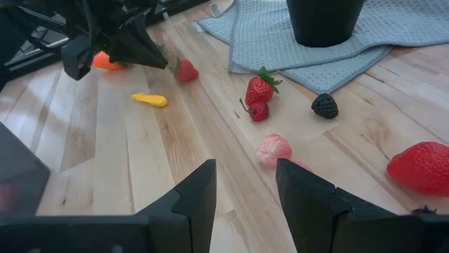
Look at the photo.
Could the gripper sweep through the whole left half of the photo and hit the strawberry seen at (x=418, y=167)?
no
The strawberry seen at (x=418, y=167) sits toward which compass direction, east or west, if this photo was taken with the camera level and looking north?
east
